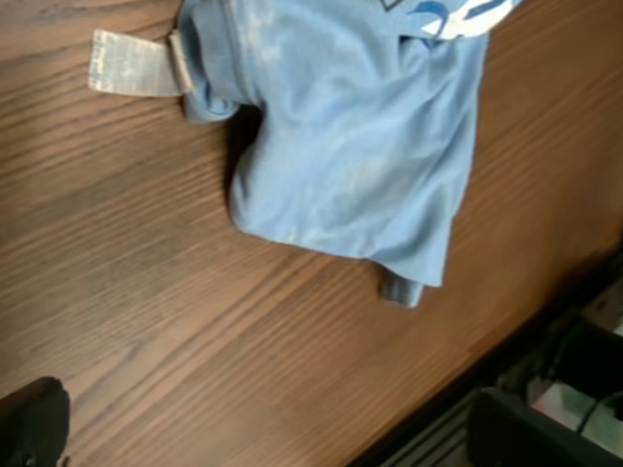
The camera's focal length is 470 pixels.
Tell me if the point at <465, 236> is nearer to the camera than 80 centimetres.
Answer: yes
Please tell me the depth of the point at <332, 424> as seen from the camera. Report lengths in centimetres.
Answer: about 36.0 centimetres
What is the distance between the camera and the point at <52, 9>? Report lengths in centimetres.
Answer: about 18.6 centimetres
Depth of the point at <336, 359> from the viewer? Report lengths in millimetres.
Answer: about 342 millimetres
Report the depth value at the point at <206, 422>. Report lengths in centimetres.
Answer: about 29.2 centimetres
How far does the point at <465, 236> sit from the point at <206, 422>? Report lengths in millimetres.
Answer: about 241 millimetres
